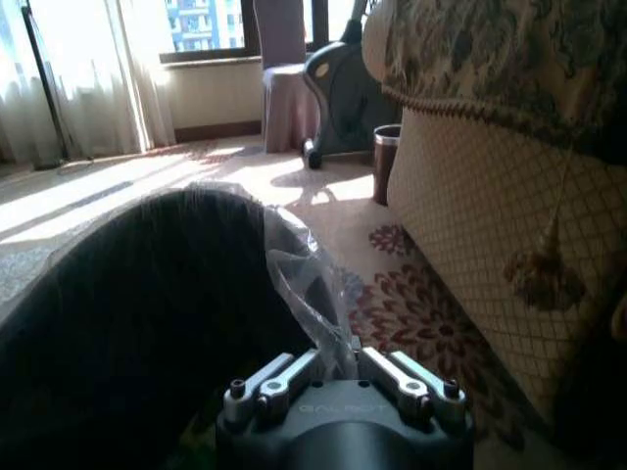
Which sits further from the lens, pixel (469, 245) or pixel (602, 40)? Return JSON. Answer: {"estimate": "pixel (469, 245)"}
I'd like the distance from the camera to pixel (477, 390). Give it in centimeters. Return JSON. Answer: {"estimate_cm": 75.6}
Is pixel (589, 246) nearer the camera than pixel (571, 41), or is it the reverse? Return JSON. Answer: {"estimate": "pixel (571, 41)"}
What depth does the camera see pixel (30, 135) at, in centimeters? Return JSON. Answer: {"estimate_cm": 248.1}
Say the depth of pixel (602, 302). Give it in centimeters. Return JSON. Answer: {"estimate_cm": 52.3}
